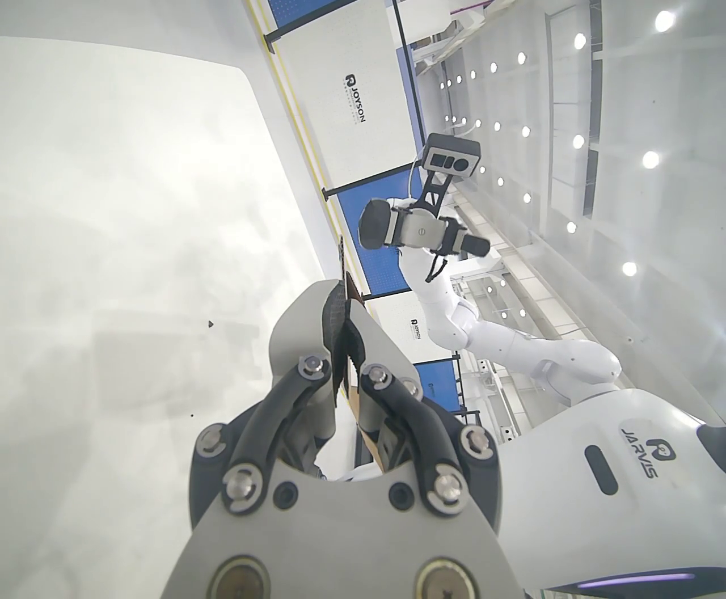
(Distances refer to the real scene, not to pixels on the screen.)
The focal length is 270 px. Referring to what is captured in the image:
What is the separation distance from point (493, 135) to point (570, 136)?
2.268m

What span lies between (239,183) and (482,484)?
47.8cm

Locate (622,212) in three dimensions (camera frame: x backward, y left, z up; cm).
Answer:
(-393.8, -430.1, 142.9)

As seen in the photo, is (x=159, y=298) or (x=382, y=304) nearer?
(x=159, y=298)

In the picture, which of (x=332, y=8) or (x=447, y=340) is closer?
(x=447, y=340)

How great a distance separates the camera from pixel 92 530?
0.521 ft

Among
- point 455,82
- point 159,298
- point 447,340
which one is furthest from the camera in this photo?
point 455,82

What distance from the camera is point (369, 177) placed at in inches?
114.88

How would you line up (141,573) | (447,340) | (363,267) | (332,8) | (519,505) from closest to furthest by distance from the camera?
(141,573) < (519,505) < (447,340) < (332,8) < (363,267)

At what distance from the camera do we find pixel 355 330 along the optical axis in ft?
0.387

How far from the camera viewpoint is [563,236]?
5261 millimetres

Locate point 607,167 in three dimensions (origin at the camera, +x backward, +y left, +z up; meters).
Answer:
(-3.977, -4.114, 2.164)

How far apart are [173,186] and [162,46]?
1441mm

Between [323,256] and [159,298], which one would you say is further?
[323,256]

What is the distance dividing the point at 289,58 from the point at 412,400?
329.0 centimetres

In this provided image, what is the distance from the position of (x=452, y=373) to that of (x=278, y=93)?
12.727ft

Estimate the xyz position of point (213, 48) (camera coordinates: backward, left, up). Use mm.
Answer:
(-1487, 784, 1506)

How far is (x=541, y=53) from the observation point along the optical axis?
4330mm

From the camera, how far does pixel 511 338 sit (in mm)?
599

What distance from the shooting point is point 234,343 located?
0.349 metres

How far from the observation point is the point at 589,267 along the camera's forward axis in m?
4.813

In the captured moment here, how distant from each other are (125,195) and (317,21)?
304.8cm

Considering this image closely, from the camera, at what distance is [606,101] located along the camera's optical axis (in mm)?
3621
